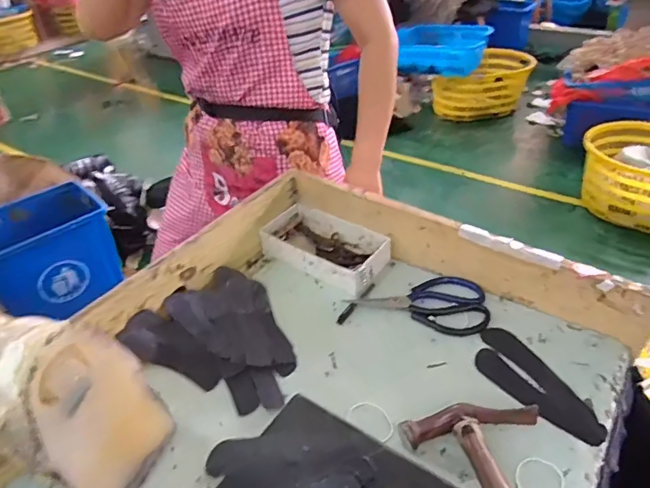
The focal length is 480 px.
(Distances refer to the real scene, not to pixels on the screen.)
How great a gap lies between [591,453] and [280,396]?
33.3 cm

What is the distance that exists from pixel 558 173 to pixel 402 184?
749 mm

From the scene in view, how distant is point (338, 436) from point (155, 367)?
253 millimetres

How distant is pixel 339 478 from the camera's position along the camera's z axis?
423 mm

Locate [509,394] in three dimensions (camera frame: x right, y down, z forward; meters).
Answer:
(0.209, 0.170, 0.540)

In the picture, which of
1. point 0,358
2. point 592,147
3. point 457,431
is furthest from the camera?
point 592,147

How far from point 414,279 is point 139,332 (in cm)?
38.7

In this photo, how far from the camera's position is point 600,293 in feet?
1.894

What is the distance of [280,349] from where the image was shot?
609mm

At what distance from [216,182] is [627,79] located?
2.142m

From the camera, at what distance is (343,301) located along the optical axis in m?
0.674

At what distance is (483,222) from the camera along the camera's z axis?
2351mm

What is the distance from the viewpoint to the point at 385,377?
579mm

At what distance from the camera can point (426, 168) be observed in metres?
2.417

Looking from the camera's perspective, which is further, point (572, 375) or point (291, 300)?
point (291, 300)

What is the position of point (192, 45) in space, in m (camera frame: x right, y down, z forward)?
(-0.215, -0.323, 0.776)

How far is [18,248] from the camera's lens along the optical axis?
1310 mm

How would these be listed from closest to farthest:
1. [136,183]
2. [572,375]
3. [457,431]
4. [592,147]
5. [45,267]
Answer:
1. [457,431]
2. [572,375]
3. [45,267]
4. [592,147]
5. [136,183]

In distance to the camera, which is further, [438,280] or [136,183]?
[136,183]

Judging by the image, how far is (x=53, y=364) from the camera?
37.9 centimetres

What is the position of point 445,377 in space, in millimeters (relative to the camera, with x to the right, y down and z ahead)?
(145, 161, 577)

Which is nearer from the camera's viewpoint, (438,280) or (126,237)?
(438,280)

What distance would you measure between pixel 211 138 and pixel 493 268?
54.2cm
